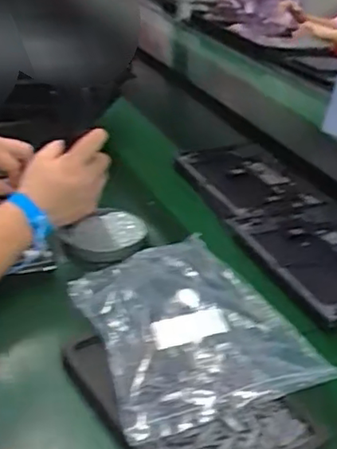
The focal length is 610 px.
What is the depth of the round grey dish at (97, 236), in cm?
81.4
